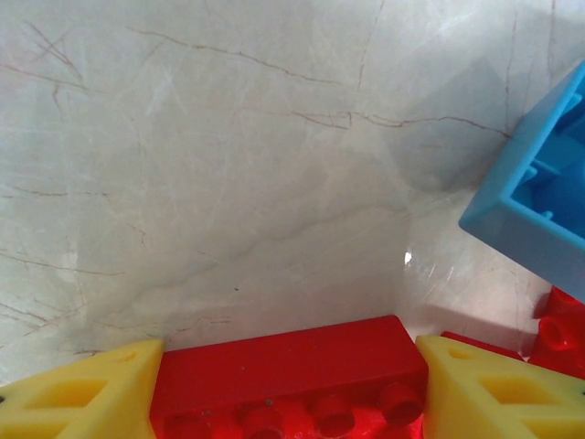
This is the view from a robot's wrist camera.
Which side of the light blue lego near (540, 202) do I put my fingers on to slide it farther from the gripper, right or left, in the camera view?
Left.
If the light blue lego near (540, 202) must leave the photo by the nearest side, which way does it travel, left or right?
Right.
